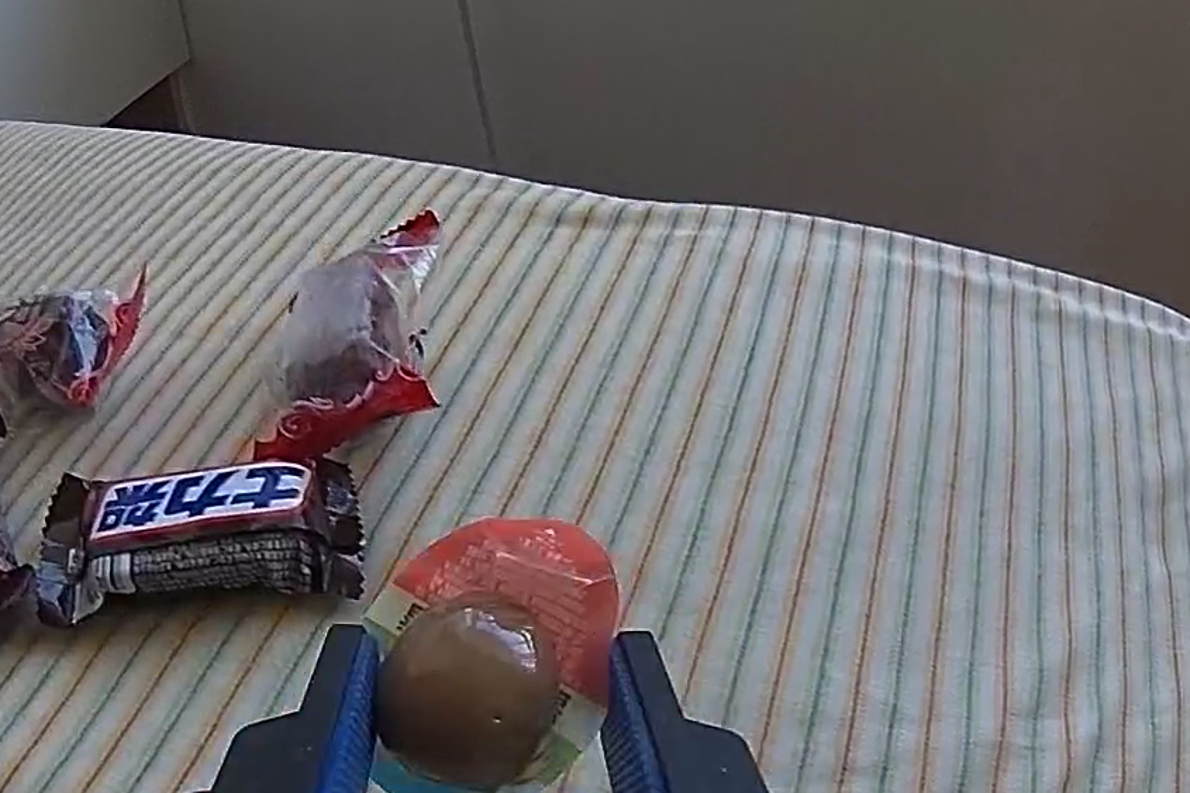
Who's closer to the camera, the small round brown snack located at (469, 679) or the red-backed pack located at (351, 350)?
The small round brown snack.

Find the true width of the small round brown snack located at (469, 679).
2.3 centimetres.

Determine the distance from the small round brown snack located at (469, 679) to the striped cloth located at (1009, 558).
16.2 centimetres.

